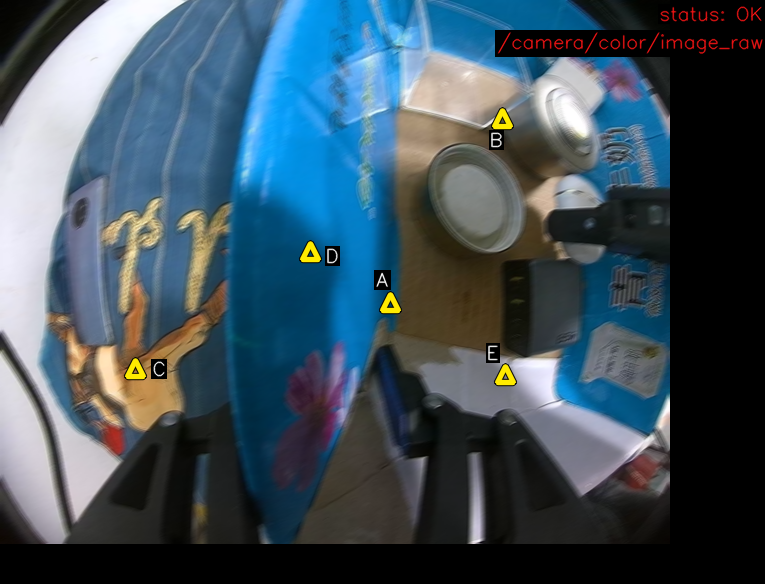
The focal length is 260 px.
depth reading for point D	6.2 cm
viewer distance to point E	13.7 cm
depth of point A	13.5 cm
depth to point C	13.6 cm
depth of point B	13.5 cm
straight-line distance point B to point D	19.0 cm
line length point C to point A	18.4 cm
